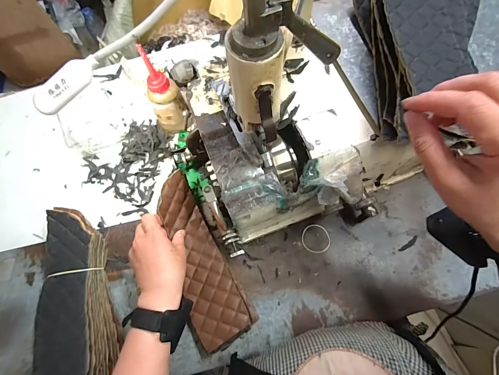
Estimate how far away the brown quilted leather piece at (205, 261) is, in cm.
44.0
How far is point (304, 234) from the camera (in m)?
0.468
